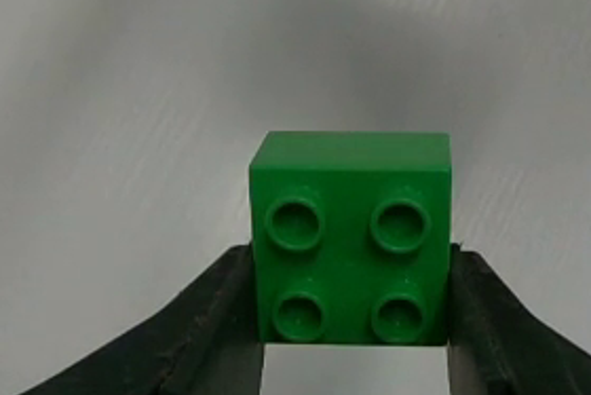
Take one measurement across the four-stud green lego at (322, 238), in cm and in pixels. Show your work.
Physical span ≈ 3.1 cm
Edges: (252, 238), (448, 238)
Span in pixels = 448 - 252 = 196 px
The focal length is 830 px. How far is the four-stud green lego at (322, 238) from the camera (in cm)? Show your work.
Depth = focal length × physical span / span in pixels = 830 × 3.1 / 196 = 13.1 cm
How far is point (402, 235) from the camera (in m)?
0.128
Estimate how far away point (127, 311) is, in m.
0.343
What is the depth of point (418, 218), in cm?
12.7
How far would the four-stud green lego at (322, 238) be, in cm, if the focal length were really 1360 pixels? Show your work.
Depth = focal length × physical span / span in pixels = 1360 × 3.1 / 196 = 21.5 cm
